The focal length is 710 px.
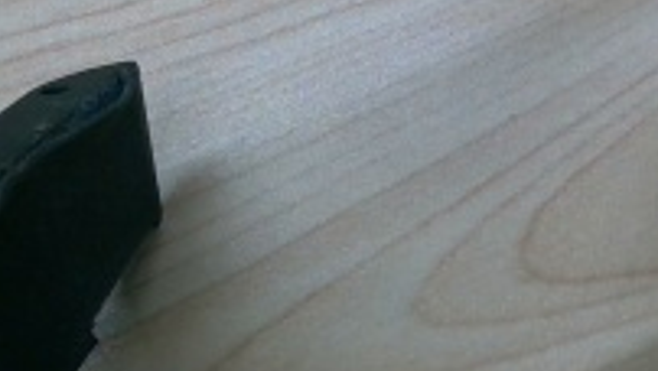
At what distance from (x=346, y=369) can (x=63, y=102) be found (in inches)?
1.90

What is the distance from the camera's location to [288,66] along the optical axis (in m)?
0.111

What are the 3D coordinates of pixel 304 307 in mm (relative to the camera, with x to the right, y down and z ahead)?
(-3, 16, 100)

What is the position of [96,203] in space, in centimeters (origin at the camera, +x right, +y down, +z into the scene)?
(-2.5, 0.2, 8.1)

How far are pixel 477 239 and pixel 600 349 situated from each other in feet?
0.073

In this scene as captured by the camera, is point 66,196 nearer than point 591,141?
Yes

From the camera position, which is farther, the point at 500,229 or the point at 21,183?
the point at 500,229

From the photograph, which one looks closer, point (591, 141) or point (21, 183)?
point (21, 183)

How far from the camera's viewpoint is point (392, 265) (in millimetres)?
100

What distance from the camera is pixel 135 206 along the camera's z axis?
0.290 ft

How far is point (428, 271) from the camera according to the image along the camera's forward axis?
99 millimetres

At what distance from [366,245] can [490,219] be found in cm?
1.8

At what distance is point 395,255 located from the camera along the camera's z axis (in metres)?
0.100

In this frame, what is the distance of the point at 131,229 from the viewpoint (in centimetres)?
9.0

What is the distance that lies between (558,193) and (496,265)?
1.4 cm

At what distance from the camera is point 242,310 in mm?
100

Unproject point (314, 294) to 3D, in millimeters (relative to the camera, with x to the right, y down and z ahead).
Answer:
(-2, 15, 100)

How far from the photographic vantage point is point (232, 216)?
105 mm

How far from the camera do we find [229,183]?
0.106 meters

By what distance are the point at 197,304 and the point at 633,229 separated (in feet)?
0.203

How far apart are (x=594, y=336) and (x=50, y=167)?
0.070m
